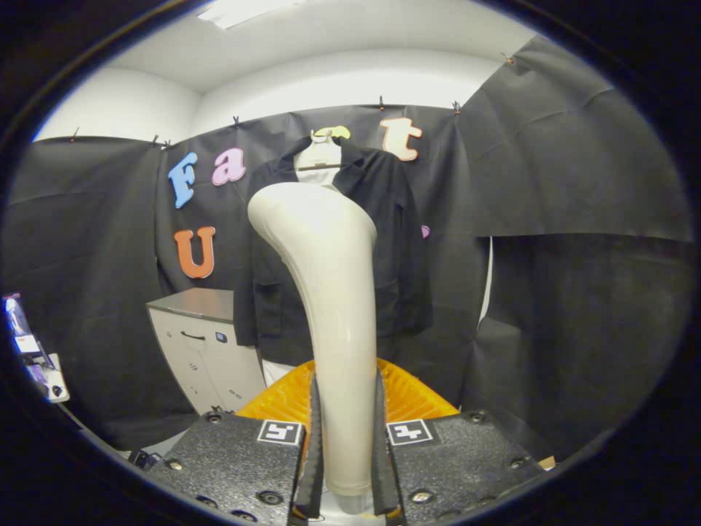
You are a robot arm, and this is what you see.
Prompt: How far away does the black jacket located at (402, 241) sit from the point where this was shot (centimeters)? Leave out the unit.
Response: 54.0

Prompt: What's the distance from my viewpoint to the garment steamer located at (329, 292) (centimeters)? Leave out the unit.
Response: 11.8

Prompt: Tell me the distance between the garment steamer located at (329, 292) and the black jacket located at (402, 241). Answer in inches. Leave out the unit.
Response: 17.7

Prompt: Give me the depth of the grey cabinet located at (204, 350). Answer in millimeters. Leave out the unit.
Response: 616

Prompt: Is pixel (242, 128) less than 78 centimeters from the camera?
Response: No

